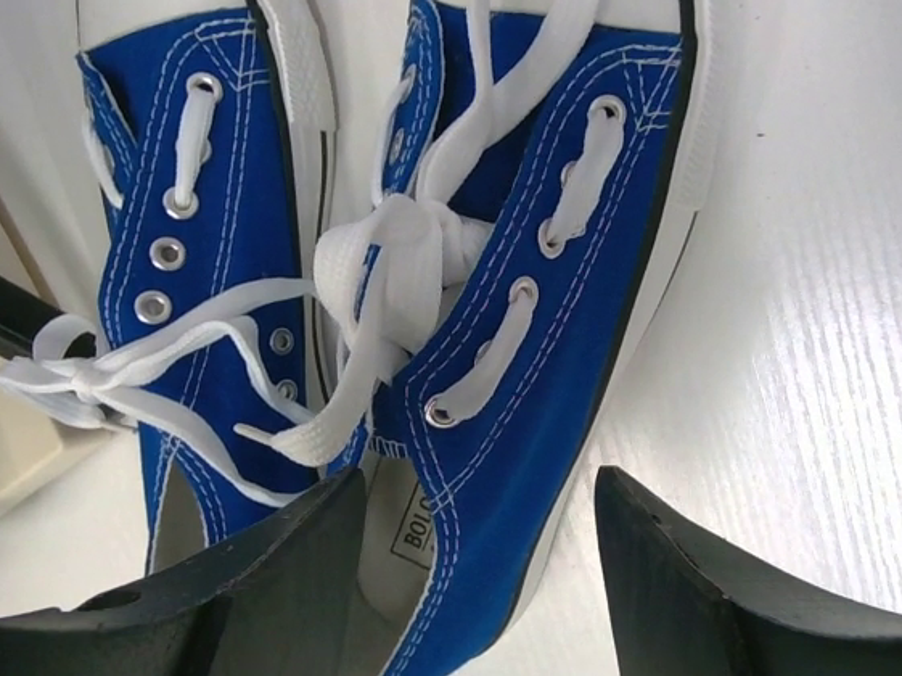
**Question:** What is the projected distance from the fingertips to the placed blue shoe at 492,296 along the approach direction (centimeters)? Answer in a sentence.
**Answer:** The placed blue shoe at 492,296 lies ahead of the gripper tips, along the gripper axis, by 2.9 centimeters.

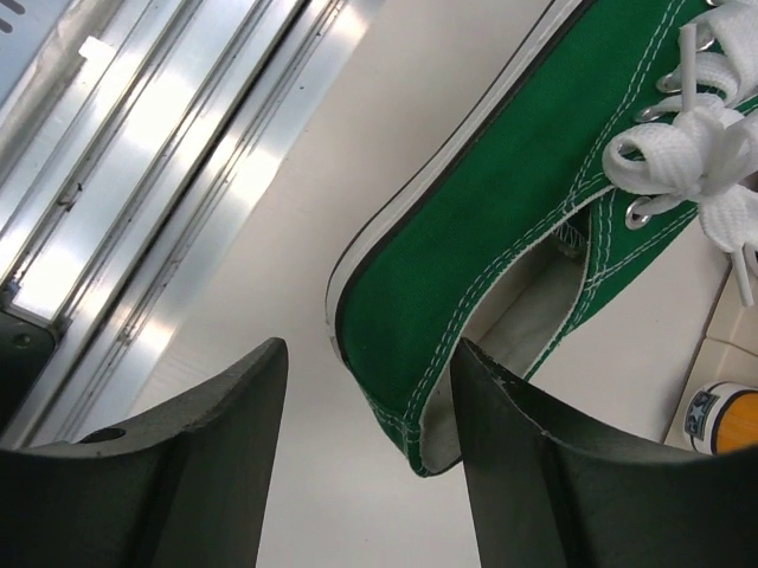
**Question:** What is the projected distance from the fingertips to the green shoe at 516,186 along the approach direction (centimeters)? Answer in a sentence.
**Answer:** The green shoe at 516,186 lies ahead of the gripper tips, along the gripper axis, by 2.9 centimeters.

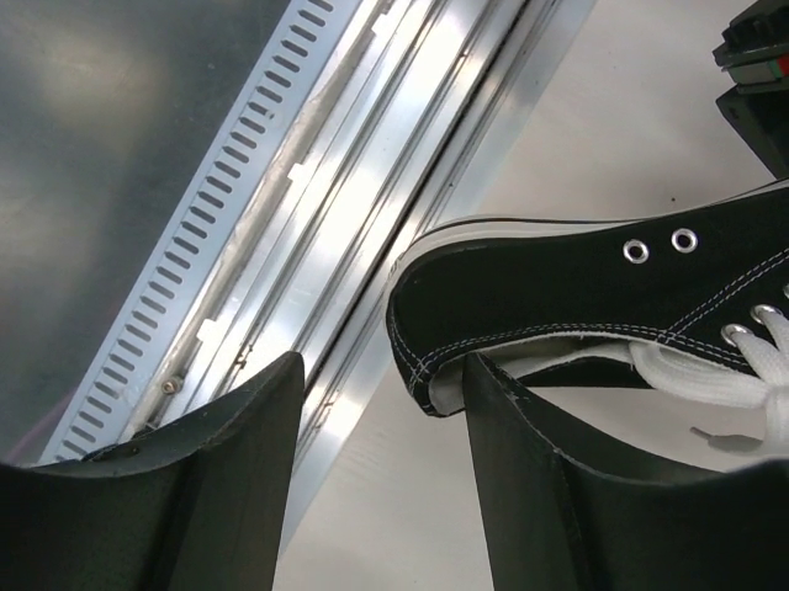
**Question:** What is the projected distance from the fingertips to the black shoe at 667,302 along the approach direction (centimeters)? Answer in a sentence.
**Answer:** The black shoe at 667,302 lies ahead of the gripper tips, along the gripper axis, by 1.3 centimeters.

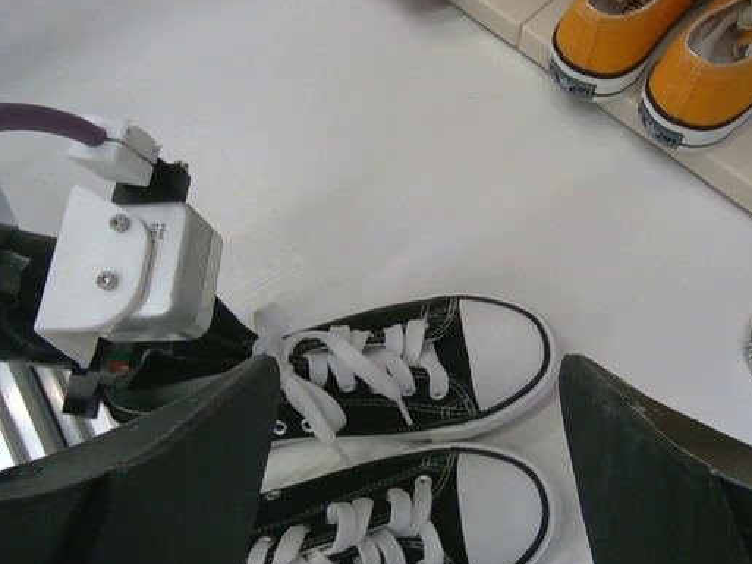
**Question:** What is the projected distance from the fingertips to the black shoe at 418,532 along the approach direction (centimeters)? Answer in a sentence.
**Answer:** The black shoe at 418,532 lies ahead of the gripper tips, along the gripper axis, by 1.3 centimeters.

